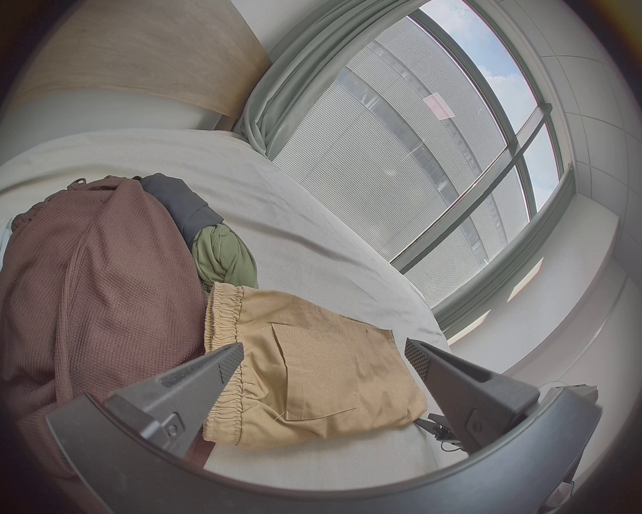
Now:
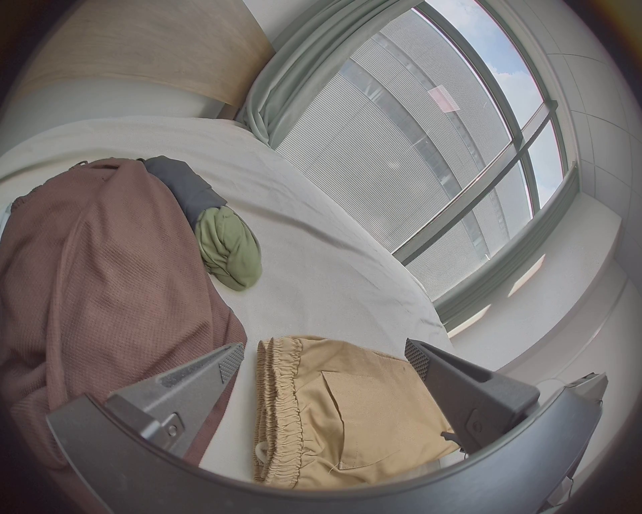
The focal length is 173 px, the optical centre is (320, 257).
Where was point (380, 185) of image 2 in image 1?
[377, 193]
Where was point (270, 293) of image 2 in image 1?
hidden
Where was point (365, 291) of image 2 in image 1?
[362, 302]
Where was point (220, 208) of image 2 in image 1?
[216, 226]
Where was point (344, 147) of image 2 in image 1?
[341, 157]
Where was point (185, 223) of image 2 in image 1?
[182, 243]
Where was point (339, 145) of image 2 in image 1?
[336, 154]
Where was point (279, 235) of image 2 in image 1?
[276, 250]
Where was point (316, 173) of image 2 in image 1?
[313, 182]
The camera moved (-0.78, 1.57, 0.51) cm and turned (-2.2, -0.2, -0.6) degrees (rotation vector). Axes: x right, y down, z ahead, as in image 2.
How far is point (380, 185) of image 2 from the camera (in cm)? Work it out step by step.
Match in image 1: (377, 193)
Lens distortion: small
Without the rotation = (377, 193) rotated by (2.2, 0.2, 0.6) degrees = (379, 186)
Disparity in x = 379 - 380 = -1 px, too small to triangulate
Depth by eye ≈ 116.3 cm
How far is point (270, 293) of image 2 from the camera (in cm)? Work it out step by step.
Match in image 1: hidden, so can't triangulate
Depth by eye ≈ 25.9 cm
